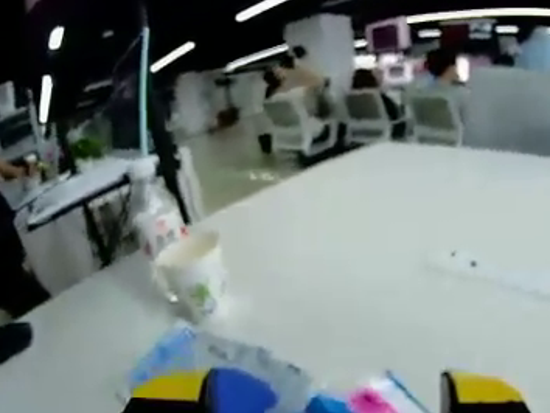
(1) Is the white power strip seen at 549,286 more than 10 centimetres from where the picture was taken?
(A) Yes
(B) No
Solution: A
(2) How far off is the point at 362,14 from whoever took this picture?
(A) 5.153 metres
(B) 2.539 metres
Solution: A
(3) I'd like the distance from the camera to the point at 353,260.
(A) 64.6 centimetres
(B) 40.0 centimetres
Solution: B
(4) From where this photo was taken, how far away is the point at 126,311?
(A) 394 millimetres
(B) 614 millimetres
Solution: A
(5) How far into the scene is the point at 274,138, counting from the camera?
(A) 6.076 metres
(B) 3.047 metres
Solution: B
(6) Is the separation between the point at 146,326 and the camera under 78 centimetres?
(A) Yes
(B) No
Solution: A
